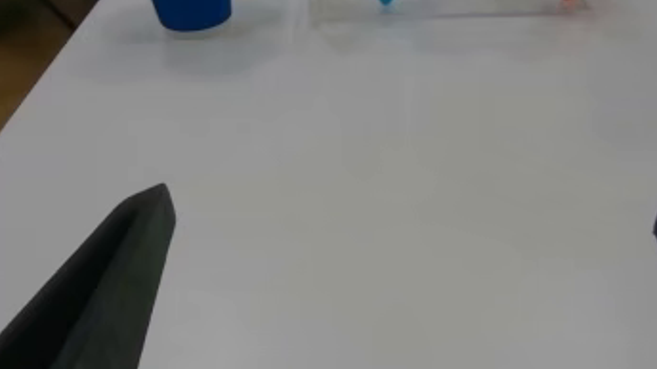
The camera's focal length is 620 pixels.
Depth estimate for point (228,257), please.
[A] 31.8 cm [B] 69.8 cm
[A] 31.8 cm

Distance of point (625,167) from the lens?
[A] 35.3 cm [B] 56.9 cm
[A] 35.3 cm

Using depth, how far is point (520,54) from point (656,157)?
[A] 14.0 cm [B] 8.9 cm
[A] 14.0 cm

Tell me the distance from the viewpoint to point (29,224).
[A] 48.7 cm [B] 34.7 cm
[B] 34.7 cm

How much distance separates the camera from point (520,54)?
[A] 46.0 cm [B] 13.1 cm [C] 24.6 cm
[A] 46.0 cm

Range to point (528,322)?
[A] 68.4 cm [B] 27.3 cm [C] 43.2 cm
[B] 27.3 cm

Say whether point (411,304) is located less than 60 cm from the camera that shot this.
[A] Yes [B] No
[A] Yes

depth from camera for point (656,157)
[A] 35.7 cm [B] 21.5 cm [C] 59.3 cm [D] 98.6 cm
[A] 35.7 cm

